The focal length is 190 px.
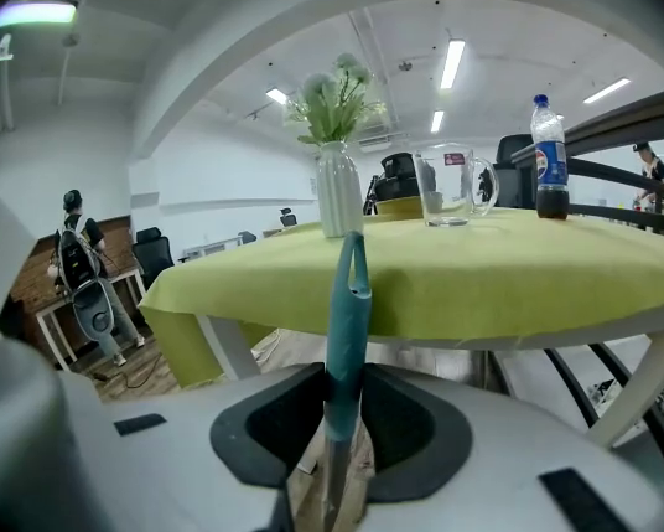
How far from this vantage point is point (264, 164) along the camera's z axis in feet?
13.221

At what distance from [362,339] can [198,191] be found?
3.705 meters

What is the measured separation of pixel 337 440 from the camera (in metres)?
0.101

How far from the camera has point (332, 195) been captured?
23.5 centimetres

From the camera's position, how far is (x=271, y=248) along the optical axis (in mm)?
233

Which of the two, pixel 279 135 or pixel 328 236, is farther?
pixel 279 135

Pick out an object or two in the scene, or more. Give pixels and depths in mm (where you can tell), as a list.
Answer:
- green tabletop (537, 272)
- broom (347, 323): 90 mm

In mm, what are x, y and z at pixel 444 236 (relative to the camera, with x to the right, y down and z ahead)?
(100, -27, 150)

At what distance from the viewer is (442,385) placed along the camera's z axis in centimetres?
6.7

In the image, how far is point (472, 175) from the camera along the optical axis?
0.599 ft

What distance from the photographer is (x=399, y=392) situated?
6.9cm

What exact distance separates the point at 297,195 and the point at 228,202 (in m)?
2.385

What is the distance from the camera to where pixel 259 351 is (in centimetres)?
117.8

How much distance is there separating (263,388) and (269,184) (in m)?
4.873

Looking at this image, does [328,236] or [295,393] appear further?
[328,236]

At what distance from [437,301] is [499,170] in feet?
4.162

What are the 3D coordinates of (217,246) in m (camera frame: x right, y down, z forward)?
(-1.952, -0.346, 2.913)

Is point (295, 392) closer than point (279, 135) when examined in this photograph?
Yes
